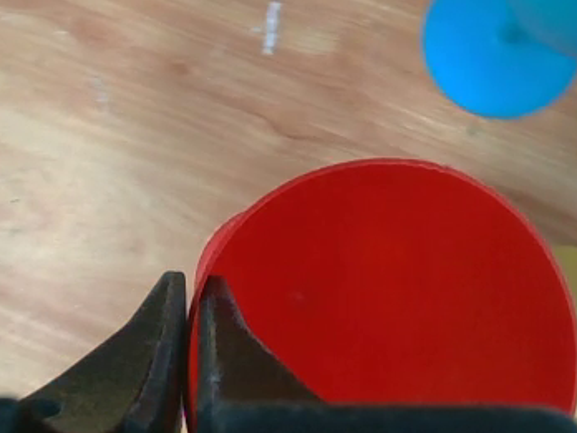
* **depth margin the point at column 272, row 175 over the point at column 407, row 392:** 15.3 centimetres.
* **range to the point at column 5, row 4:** 31.0 centimetres.
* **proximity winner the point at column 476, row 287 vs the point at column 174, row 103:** The point at column 476, row 287.
